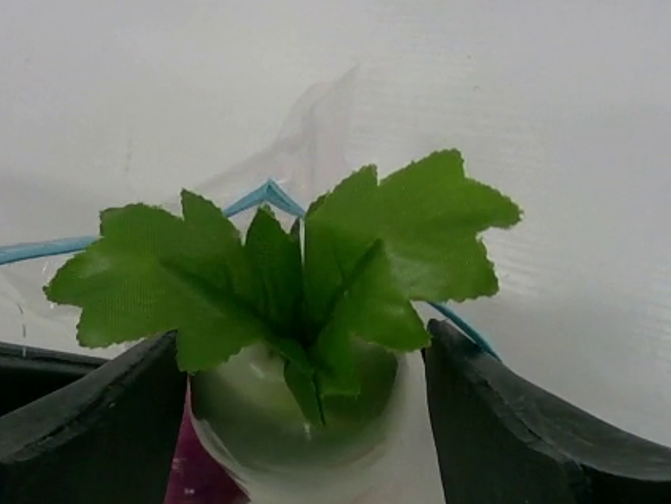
| 3D dist point x=410, y=427 to point x=165, y=404 | 156 mm |
| point x=587, y=378 depth (from camera) | 244 mm |
| point x=76, y=292 depth from viewpoint | 107 mm |
| est. distance point x=587, y=378 to point x=178, y=233 | 190 mm |
